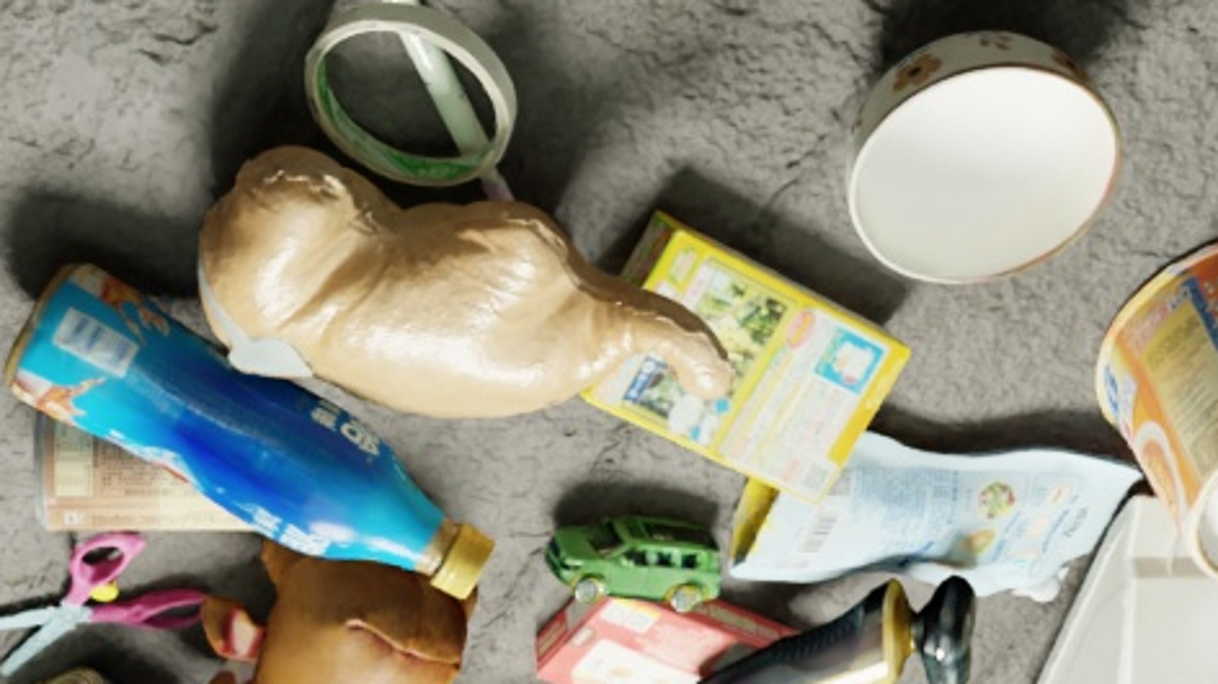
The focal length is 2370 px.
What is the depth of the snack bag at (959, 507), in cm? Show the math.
Opposite edges: (731, 574), (1138, 475)
Actual size ≈ 21.0 cm
Size in the image = sqrt((1138 - 731)^2 + (574 - 475)^2) = 419 px
Depth = focal length * actual size / size in the image = 2370 * 21.0 / 419 = 118.8 cm
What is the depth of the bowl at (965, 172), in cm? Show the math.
Opposite edges: (848, 159), (1119, 159)
Actual size ≈ 11.3 cm
Size in the image = 1119 - 848 = 271 px
Depth = focal length * actual size / size in the image = 2370 * 11.3 / 271 = 98.8 cm
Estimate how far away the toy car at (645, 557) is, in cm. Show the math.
Opposite edges: (548, 543), (723, 577)
Actual size ≈ 8.8 cm
Size in the image = sqrt((723 - 548)^2 + (577 - 543)^2) = 178 px
Depth = focal length * actual size / size in the image = 2370 * 8.8 / 178 = 117.2 cm
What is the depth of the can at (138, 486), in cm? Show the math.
Opposite edges: (43, 526), (248, 526)
Actual size ≈ 9.3 cm
Size in the image = 248 - 43 = 205 px
Depth = focal length * actual size / size in the image = 2370 * 9.3 / 205 = 107.5 cm
